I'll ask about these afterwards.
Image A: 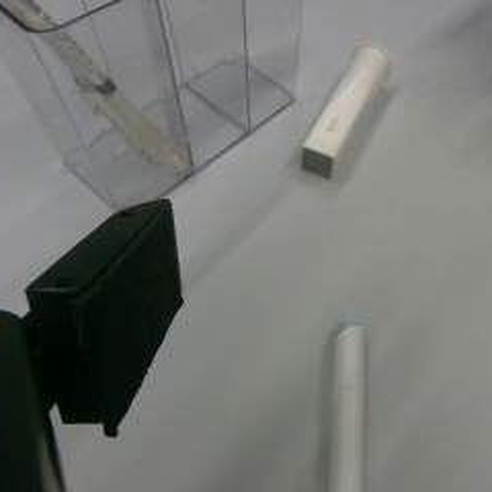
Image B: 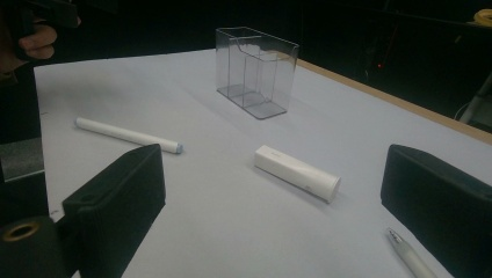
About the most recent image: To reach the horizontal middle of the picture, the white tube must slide right.
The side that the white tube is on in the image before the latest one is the right.
